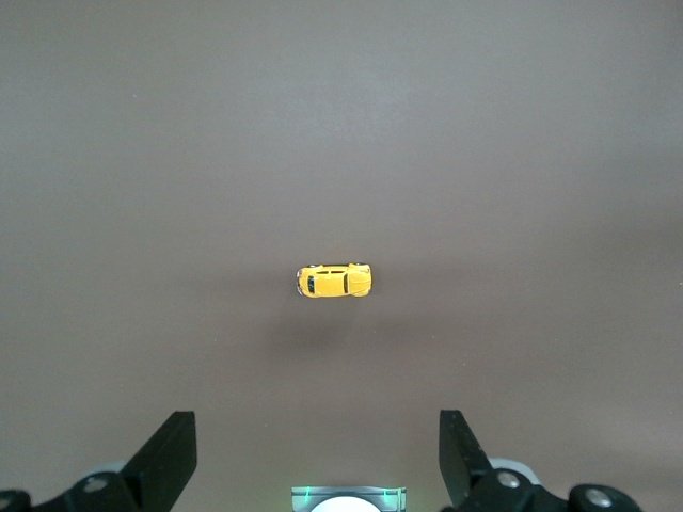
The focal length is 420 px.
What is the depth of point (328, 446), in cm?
68.7
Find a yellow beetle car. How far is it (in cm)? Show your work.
Location: (316, 280)
Endpoints: (297, 282), (370, 279)
Size in pixels = √((370 − 297)² + (282 − 279)²) = 73 px
Actual size ≈ 10.7 cm
Depth = focal length × actual size ÷ size in pixels = 420 × 10.7 ÷ 73 = 61.6 cm
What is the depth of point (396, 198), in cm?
60.0
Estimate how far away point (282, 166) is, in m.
0.591
